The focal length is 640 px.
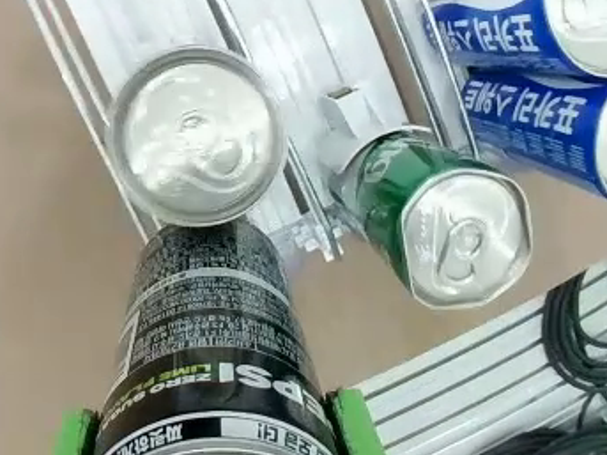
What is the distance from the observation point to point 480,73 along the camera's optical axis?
31.6 centimetres

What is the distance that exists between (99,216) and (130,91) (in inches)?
6.58

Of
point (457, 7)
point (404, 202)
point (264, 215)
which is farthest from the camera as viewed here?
point (264, 215)

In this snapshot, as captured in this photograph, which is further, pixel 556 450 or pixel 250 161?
pixel 556 450

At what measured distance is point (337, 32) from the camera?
1.047 ft

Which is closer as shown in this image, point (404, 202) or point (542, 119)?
point (404, 202)

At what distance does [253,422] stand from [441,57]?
263 millimetres

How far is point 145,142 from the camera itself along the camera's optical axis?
182 millimetres

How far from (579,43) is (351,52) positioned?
0.462 ft

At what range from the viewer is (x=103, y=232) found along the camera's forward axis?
336mm

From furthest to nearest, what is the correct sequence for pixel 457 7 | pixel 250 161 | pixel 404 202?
pixel 457 7 → pixel 404 202 → pixel 250 161

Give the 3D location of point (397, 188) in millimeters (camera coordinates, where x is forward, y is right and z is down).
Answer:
(221, 33, -13)

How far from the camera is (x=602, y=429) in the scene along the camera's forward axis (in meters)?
0.591

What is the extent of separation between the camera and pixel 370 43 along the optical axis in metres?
0.323

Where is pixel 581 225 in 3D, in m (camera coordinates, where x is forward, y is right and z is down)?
(0.385, 0.178, -0.002)

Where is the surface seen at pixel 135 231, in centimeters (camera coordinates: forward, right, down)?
(33.8, -9.1, 0.2)

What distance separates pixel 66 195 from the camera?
327mm

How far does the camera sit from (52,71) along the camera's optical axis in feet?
1.009

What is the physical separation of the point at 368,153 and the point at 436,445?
418mm

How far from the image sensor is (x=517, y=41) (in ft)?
0.757

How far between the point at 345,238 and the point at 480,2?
0.513ft

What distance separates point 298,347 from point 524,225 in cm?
10.8

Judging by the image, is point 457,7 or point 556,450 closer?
point 457,7
